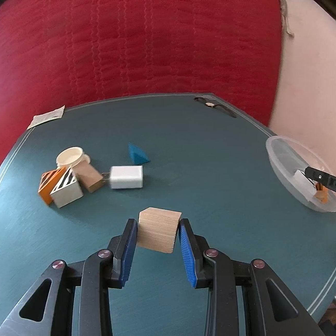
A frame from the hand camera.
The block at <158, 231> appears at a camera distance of 11 centimeters.
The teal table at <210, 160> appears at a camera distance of 28 centimeters.
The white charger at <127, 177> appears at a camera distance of 20 centimeters.
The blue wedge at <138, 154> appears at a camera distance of 25 centimeters.
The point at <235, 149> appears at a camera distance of 32 centimeters.
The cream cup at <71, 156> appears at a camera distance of 24 centimeters.
